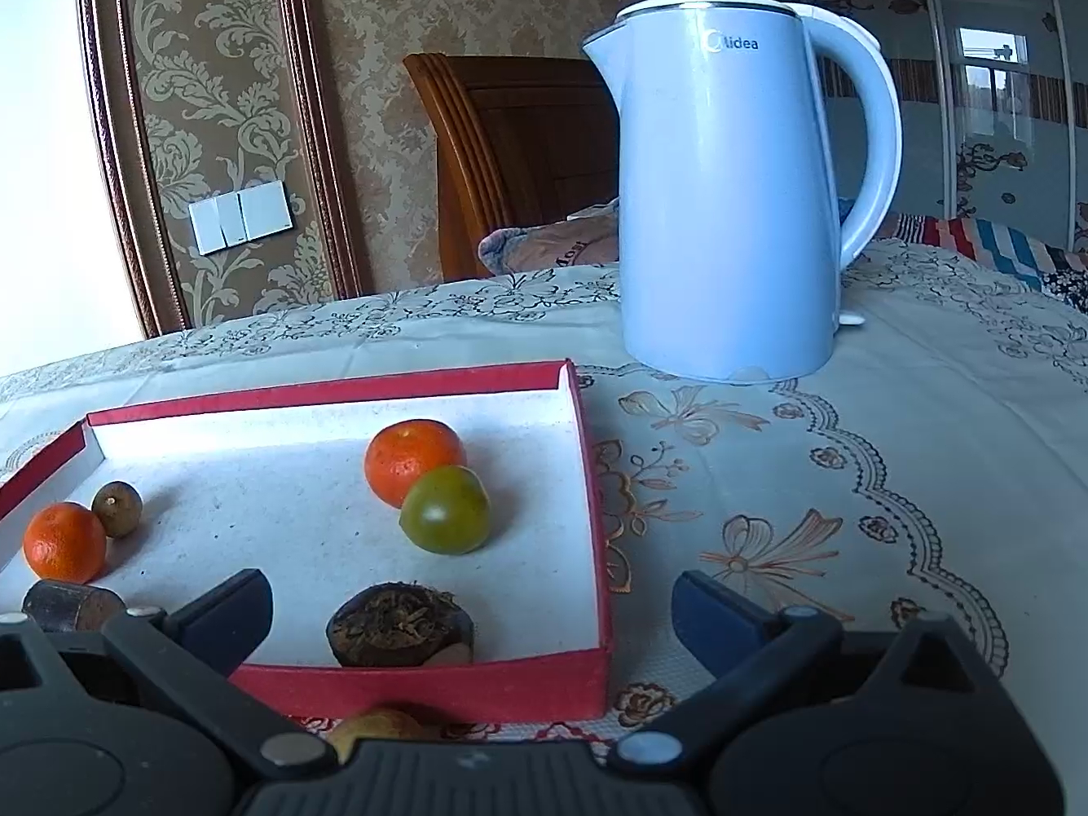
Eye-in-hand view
Q: One person says the small brown fruit at pixel (117, 508) is left of the light blue kettle in the camera view; another says right. Which word did the mistaken person use: right or left?
A: right
Q: Suppose the small brown fruit at pixel (117, 508) is dragged straight away from the light blue kettle. Which way does it move in the camera's view, left or right?
A: left
Q: Which of the light blue kettle or the green fruit at pixel (446, 510) would throw a shadow covering more area if both stood equally far from a single light?
A: the light blue kettle
Q: Is it a mistake to try to cover the green fruit at pixel (446, 510) with a cloth cut exactly to the outline of the light blue kettle?
A: no
Q: If the image is revealed gradually from the bottom up, which of the small brown fruit at pixel (117, 508) or the light blue kettle appears first?
A: the small brown fruit
